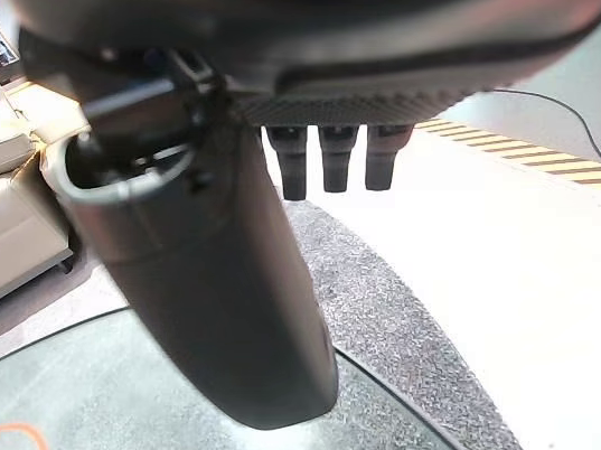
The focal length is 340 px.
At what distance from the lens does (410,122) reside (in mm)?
70

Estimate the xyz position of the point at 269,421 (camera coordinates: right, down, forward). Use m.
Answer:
(-0.007, 0.042, 0.073)

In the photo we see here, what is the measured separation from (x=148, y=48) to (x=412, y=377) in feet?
1.865

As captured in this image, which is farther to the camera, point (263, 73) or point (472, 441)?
point (472, 441)

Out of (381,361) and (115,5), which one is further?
(381,361)

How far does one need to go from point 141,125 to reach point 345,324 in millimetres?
642

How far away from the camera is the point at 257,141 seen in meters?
0.063

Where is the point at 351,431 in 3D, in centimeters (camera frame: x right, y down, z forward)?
(7.1, 28.5, 47.3)

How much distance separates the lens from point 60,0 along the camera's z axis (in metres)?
0.043

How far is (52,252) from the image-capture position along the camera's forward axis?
3.985ft

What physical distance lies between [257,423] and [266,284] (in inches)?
1.28

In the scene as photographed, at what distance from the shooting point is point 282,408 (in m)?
0.074

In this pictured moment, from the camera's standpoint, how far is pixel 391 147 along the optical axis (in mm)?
116

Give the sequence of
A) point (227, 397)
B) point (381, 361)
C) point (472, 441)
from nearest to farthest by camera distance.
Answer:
point (227, 397), point (472, 441), point (381, 361)

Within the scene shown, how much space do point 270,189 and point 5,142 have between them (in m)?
1.470

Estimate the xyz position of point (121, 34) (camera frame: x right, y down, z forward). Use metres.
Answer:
(-0.024, -0.026, 0.046)

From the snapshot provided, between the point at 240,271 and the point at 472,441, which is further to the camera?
the point at 472,441

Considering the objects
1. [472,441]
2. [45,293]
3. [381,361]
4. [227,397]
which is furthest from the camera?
[45,293]

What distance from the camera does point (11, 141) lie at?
3.756 ft

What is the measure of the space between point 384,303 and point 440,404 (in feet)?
0.689

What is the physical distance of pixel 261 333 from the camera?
2.50 inches

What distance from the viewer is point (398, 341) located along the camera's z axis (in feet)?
1.897

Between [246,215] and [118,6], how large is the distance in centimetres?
3.3
